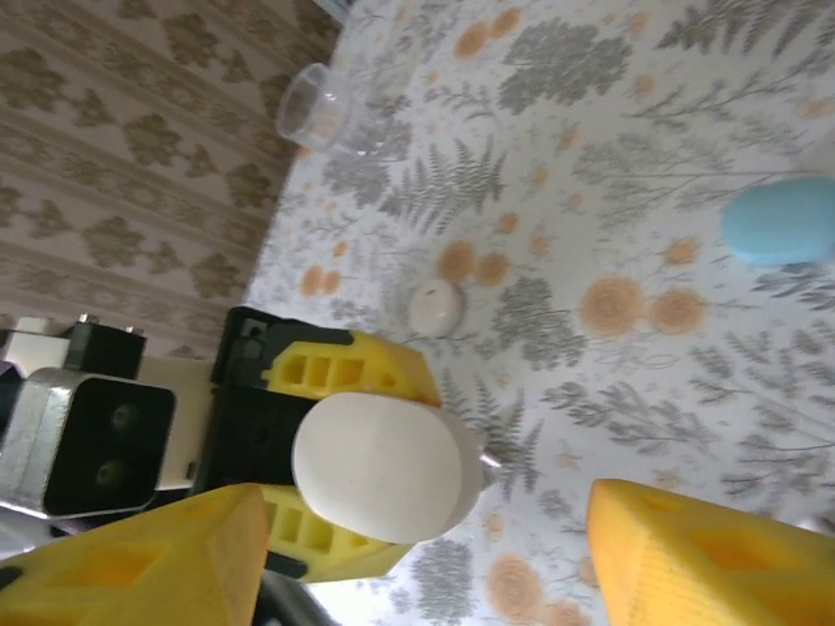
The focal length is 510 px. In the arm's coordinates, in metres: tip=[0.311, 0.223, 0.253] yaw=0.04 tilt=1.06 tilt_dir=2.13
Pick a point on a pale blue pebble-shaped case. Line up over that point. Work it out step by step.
Pale blue pebble-shaped case: pixel (778, 222)
Going straight down, the gripper lands at: (737, 522)
Gap right in the picture ≈ 0.060 m
Gap up in the picture ≈ 0.139 m
Picture right, in the arm's axes = (cos(yaw), sin(yaw)) = (cos(0.04), sin(0.04)) = (0.999, 0.040)
Picture up, in the arm's axes = (-sin(yaw), cos(yaw)) = (-0.040, 0.999)
Move = gap right × picture right + gap up × picture up = 0.060 × (0.999, 0.040) + 0.139 × (-0.040, 0.999) = (0.054, 0.141) m
Target = tip + move = (0.311, 0.223) + (0.054, 0.141) = (0.365, 0.364) m
Distance to move = √(0.054² + 0.141²) = 0.151 m
Lined up before the move (within 0.02 m)? 0.151 ≥ 0.02, so no
